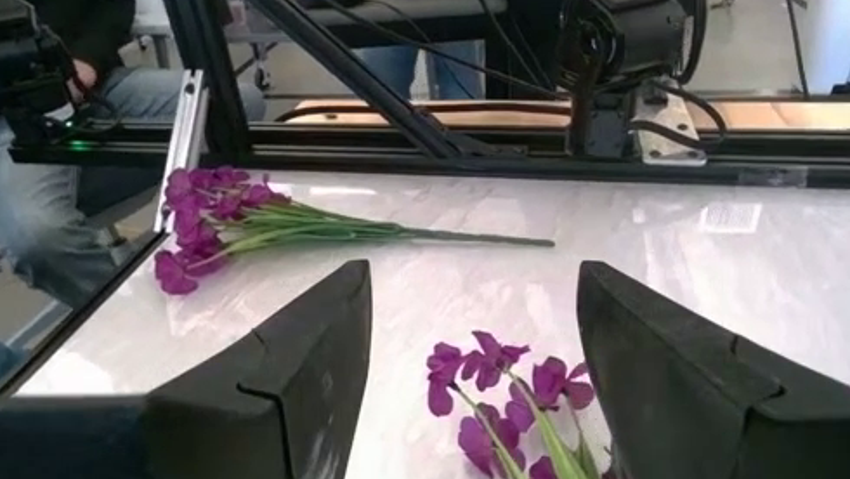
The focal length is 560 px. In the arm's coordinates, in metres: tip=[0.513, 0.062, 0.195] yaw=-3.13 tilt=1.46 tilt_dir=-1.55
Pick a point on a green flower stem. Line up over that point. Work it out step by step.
Green flower stem: pixel (517, 476)
Where the gripper would land: below the picture
Gap right in the picture: about 0.017 m
Gap up in the picture: about 0.083 m
Picture right, in the arm's axes = (cos(yaw), sin(yaw)) = (cos(-3.13), sin(-3.13)) = (-1.000, -0.012)
Picture up, in the arm's axes = (-sin(yaw), cos(yaw)) = (0.012, -1.000)
Move = gap right * picture right + gap up * picture up = 0.017 * (-1.000, -0.012) + 0.083 * (0.012, -1.000) = (-0.016, -0.083) m
Goal = tip + move = (0.513, 0.062) + (-0.016, -0.083) = (0.497, -0.021) m
Distance to move = sqrt((-0.016)^2 + (-0.083)^2) = 0.085 m
Lined up already (within 0.02 m)? 0.085 >= 0.02, so no
